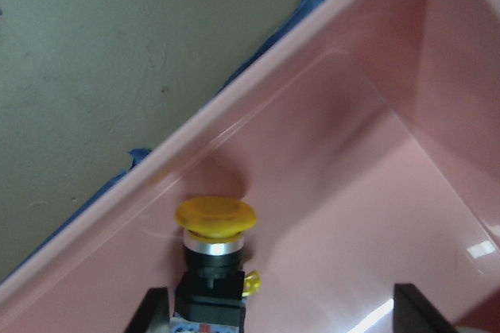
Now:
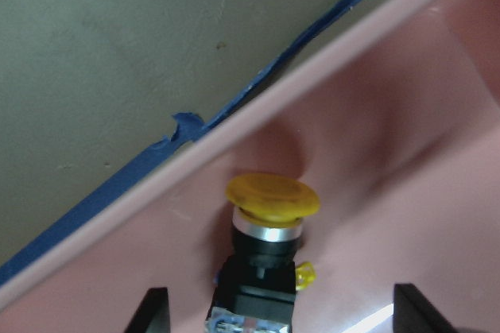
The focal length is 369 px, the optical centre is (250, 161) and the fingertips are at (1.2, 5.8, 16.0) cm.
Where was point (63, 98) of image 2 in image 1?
[31, 143]
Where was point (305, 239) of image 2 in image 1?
[253, 250]
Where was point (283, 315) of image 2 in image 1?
[233, 319]
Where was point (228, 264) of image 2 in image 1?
[183, 278]
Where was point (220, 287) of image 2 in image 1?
[176, 299]
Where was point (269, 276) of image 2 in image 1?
[217, 286]
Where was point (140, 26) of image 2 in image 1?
[94, 78]
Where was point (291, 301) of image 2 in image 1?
[239, 306]
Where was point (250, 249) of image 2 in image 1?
[199, 263]
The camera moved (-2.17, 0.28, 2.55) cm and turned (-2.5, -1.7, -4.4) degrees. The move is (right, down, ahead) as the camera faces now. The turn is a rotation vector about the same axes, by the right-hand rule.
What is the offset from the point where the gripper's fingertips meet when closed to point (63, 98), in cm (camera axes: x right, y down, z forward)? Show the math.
In image 1: (31, 143)
Lens distortion: small
Corrected for the turn = (31, 143) rotated by (2.5, 1.7, 4.4) degrees = (47, 111)
Disparity in x = 47 − 63 = -16 px
Pixels from centre = 47 − 250 = -203 px
Depth = (focal length × move right − pixels from centre × move ahead) ÷ disparity = (369 × (-2.17) − (-203) × 2.55) ÷ (-16) = (-800.73 − (-517.65)) ÷ (-16) = -283.08 ÷ (-16) = 17.7 cm
Right of the camera = (x − centre x) × depth ÷ focal length = (63 − 250) × 17.7 ÷ 369 = -9.0 cm
Down from the camera = (y − centre y) × depth ÷ focal length = (98 − 161) × 17.7 ÷ 369 = -3.0 cm
From the fingertips = (right, down, depth) − fingertips = (-9.0, -3.0, 17.7) − (1.2, 5.8, 16.0) = (-10.2, -8.8, 1.7) cm
Between the fingers? no
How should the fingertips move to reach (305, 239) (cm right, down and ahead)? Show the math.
In image 1: (253, 250)
Lens distortion: small
Corrected for the turn = (253, 250) rotated by (2.5, 1.7, 4.4) degrees = (258, 234)
Disparity in x = 258 − 305 = -47 px
Pixels from centre = 258 − 250 = 8 px
Depth = (focal length × move right − pixels from centre × move ahead) ÷ disparity = (369 × (-2.17) − 8 × 2.55) ÷ (-47) = (-800.73 − 20.4) ÷ (-47) = -821.13 ÷ (-47) = 17.5 cm
Right of the camera = (x − centre x) × depth ÷ focal length = (305 − 250) × 17.5 ÷ 369 = 2.6 cm
Down from the camera = (y − centre y) × depth ÷ focal length = (239 − 161) × 17.5 ÷ 369 = 3.7 cm
From the fingertips = (right, down, depth) − fingertips = (2.6, 3.7, 17.5) − (1.2, 5.8, 16.0) = (1.4, -2.1, 1.5) cm
Between the fingers? no
